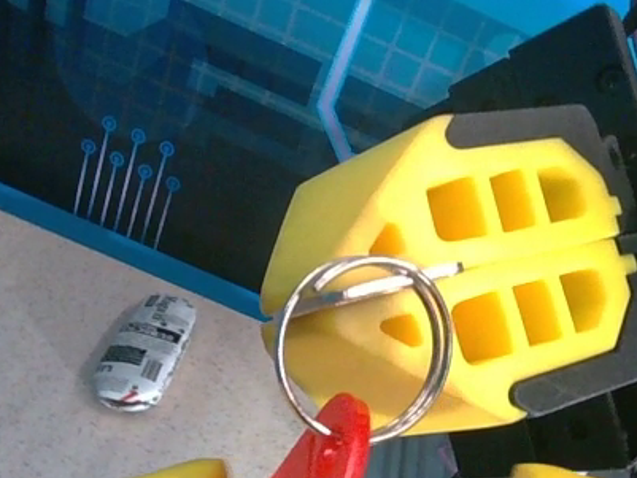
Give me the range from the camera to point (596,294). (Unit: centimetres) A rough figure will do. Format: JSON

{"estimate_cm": 10}

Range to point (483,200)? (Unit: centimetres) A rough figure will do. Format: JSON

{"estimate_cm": 10}

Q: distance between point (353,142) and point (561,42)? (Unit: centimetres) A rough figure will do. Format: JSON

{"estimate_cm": 56}

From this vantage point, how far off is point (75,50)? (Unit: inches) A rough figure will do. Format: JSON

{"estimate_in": 28}

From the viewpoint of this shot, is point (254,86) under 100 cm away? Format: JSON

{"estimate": true}

